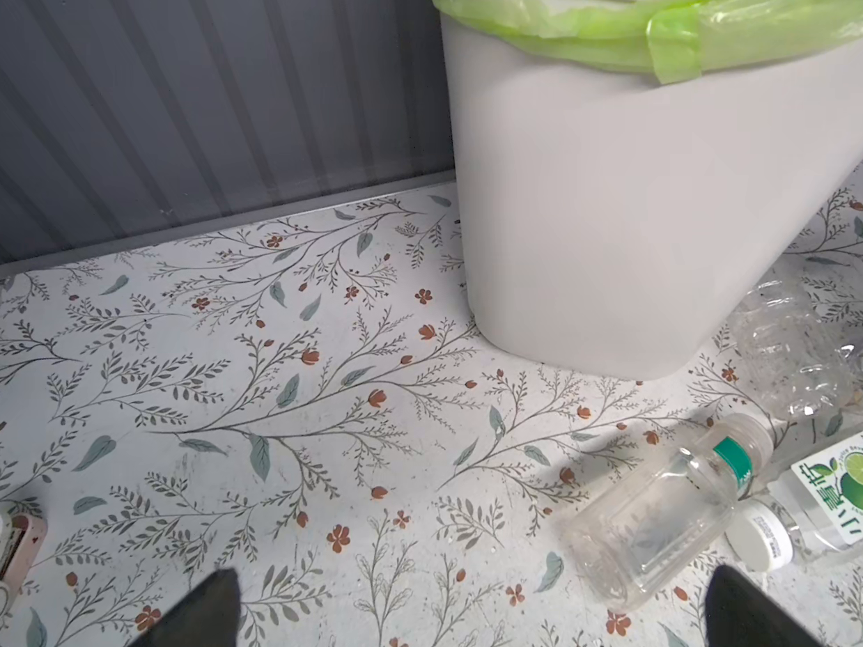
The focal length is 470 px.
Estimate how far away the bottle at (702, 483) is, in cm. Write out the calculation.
True size ≈ 16.7 cm
Opposite edges: (585, 578), (770, 430)
Size in pixels = sqrt((770 - 585)^2 + (578 - 430)^2) = 237 px
Depth = focal length * true size / size in pixels = 470 * 16.7 / 237 = 33.1 cm
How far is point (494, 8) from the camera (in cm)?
16.9
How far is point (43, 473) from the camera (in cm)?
36.1
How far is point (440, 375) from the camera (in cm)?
41.0
